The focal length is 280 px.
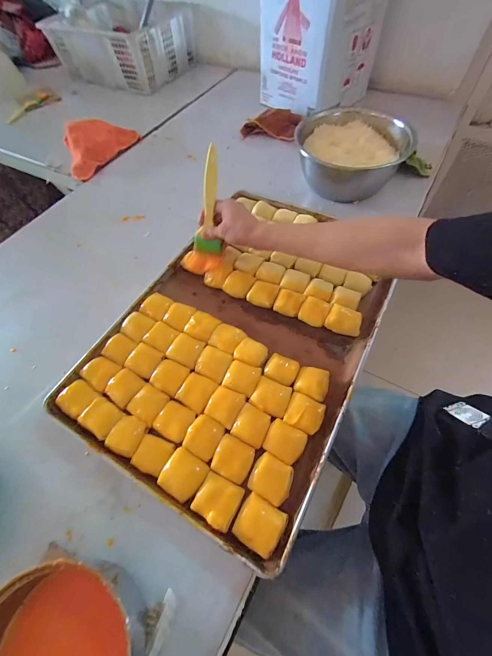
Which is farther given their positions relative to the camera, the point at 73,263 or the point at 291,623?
the point at 73,263

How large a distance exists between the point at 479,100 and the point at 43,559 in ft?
5.131

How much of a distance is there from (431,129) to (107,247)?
3.738ft

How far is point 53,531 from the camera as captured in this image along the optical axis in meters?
0.356

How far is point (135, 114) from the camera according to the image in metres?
1.070

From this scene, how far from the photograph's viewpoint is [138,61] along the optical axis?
89.5 cm

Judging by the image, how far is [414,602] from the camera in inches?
11.88

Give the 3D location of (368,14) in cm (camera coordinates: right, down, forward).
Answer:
(29.5, -75.4, 67.7)

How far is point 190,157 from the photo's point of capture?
0.777 meters

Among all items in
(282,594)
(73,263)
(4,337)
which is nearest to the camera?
(282,594)

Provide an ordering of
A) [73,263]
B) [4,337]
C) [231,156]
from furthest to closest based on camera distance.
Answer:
[231,156] > [73,263] > [4,337]

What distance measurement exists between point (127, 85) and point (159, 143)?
1.291 feet

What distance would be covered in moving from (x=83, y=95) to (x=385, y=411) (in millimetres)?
1375

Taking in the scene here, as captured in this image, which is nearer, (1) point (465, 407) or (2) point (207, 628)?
(2) point (207, 628)

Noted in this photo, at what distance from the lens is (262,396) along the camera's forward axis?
16.36 inches

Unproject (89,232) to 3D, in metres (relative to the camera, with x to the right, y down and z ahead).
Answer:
(-0.356, -0.218, 0.643)

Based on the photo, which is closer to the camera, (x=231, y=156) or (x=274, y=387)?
(x=274, y=387)

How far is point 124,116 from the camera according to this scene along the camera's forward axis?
1070 mm

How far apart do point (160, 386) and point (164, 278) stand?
22.1 centimetres

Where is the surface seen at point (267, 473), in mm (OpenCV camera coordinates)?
(28, 189, 366)

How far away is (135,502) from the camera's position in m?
0.375

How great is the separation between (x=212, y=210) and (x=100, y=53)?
0.879m

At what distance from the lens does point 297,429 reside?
0.393 meters
